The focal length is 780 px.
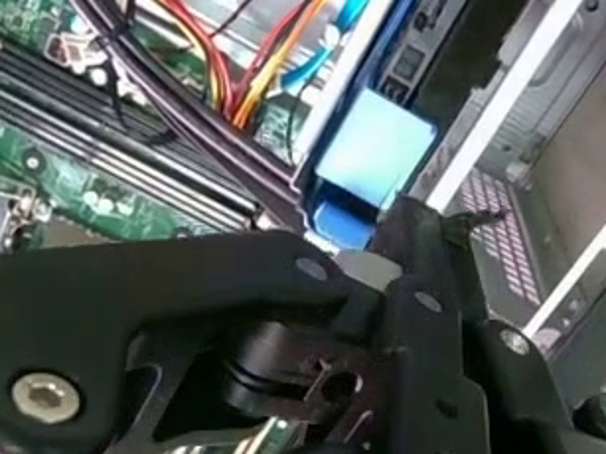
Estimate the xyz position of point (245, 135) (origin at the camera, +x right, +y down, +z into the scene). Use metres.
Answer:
(-0.020, -0.032, 0.284)

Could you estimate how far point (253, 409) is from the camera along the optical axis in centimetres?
10.8

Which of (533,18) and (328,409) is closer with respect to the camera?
(328,409)

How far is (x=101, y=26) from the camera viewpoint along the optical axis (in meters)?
0.28

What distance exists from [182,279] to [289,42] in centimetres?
19.3

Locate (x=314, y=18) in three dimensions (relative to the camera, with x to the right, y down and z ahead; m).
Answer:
(0.005, -0.072, 0.279)

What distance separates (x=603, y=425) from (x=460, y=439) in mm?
37

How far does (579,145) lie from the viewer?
0.31 m

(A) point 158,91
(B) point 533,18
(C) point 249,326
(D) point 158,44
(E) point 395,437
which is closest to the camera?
(E) point 395,437

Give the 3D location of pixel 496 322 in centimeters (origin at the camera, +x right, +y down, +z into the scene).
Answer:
(3.2, 1.6, 12.6)

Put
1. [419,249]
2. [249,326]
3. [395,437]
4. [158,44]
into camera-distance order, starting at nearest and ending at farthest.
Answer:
[395,437]
[249,326]
[419,249]
[158,44]

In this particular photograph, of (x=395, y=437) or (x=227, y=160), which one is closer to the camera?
(x=395, y=437)

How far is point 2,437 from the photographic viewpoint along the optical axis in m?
0.07

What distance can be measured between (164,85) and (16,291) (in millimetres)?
211

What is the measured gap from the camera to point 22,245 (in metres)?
0.39

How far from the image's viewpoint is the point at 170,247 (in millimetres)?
103

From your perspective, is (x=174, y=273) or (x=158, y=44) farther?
(x=158, y=44)

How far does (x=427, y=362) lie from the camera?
0.10 metres

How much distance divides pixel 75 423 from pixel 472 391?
0.05m

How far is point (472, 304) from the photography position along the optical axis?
0.13 meters

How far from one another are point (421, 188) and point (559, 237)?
9.7cm

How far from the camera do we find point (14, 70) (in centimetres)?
35.0
